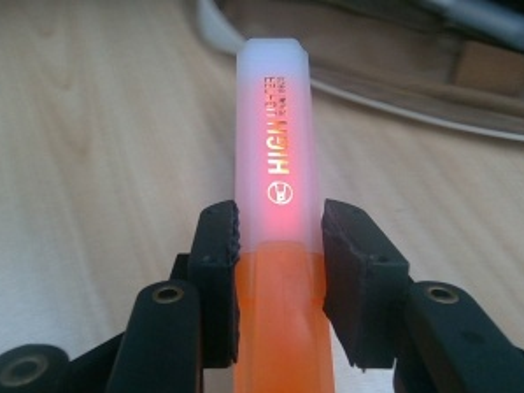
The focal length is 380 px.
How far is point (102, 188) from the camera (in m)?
0.153
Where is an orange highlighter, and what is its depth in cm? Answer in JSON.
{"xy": [284, 381], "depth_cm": 7.0}
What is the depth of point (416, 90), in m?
0.163
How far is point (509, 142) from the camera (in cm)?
15.7
